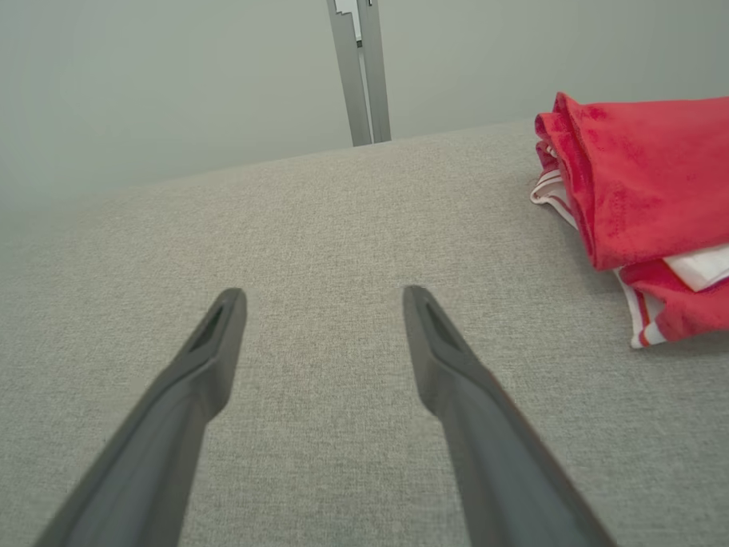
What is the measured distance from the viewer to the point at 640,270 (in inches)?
8.89

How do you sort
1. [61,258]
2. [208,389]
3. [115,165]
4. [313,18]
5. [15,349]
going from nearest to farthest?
[208,389] < [15,349] < [61,258] < [313,18] < [115,165]

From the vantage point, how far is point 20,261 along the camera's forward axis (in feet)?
1.20

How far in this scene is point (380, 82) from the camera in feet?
2.26

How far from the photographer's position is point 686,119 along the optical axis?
25.0 cm

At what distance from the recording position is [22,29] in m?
0.61

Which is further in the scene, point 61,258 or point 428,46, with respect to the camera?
point 428,46

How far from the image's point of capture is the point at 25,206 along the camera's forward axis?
843 mm

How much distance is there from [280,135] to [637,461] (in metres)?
0.72

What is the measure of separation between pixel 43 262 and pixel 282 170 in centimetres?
26.7

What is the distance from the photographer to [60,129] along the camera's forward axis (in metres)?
0.73

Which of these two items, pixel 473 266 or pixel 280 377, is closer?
pixel 280 377

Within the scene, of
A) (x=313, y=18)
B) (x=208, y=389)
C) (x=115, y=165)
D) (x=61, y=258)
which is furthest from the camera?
(x=115, y=165)

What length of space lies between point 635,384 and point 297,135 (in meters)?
0.68

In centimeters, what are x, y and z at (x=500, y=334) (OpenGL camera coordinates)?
(7.2, -3.3, -22.5)

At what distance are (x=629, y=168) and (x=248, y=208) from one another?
0.29 meters

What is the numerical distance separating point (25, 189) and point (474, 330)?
1.07 metres

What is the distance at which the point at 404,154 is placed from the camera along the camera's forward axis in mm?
411

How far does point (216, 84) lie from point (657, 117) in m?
0.67

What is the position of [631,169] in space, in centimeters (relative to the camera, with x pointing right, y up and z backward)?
(14.9, 5.9, -23.9)

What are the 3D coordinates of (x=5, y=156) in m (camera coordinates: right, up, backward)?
(-0.804, 0.264, -0.761)

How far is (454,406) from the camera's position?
0.08 metres

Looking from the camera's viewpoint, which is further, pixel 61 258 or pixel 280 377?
pixel 61 258
